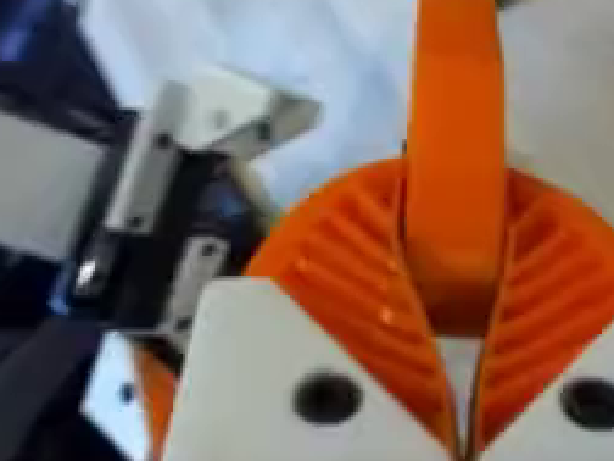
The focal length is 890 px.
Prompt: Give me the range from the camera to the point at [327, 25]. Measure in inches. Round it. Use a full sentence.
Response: The distance from the camera to the point at [327, 25] is 25 in.

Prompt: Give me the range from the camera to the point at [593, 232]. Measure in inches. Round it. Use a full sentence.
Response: The distance from the camera to the point at [593, 232] is 7 in.

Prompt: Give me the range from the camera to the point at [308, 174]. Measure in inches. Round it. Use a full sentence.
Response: The distance from the camera to the point at [308, 174] is 25 in.

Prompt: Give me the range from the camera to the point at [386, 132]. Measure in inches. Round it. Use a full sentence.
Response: The distance from the camera to the point at [386, 132] is 23 in.

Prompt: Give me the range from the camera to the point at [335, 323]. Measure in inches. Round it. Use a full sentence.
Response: The distance from the camera to the point at [335, 323] is 6 in.

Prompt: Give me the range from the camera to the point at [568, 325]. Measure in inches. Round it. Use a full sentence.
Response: The distance from the camera to the point at [568, 325] is 6 in.

